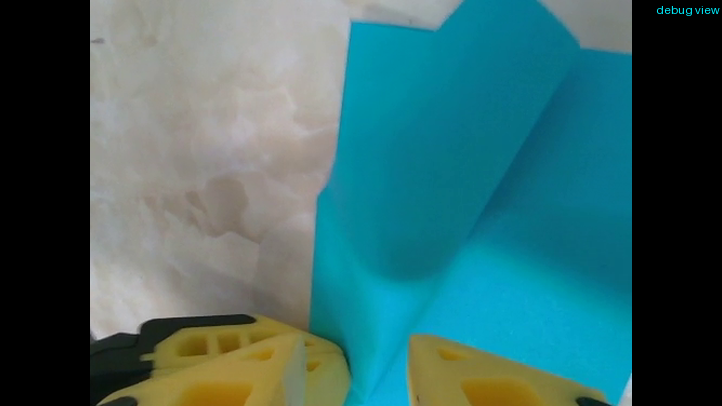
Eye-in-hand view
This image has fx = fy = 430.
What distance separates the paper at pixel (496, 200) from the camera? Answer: 4.4 in
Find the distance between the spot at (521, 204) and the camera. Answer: 4.3 in
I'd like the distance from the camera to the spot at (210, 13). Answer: 6.0 in
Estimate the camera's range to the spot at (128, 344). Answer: 5.4 in
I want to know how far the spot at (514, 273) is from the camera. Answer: 4.5 in
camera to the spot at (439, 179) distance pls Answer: 4.6 in
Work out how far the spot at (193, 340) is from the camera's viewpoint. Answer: 5.6 in
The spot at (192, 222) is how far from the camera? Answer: 7.5 in
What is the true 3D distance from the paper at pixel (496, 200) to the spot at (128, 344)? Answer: 4.8 in
